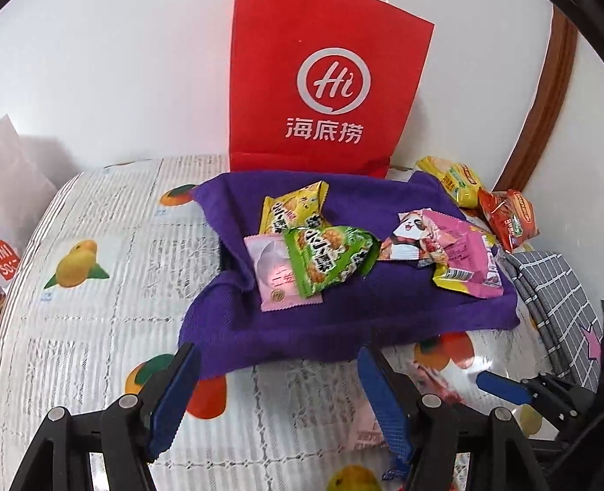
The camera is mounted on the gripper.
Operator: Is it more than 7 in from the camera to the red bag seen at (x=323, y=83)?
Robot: Yes.
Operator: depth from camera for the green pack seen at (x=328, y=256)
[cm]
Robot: I'd estimate 22.5 cm.
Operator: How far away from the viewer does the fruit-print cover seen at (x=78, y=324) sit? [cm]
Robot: Looks like 17.3 cm.
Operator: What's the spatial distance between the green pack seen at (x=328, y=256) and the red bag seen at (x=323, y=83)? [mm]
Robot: That's roughly 193 mm.
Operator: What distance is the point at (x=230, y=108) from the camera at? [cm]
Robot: It's roughly 26.7 cm from the lens.
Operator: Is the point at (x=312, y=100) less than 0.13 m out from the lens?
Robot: No.
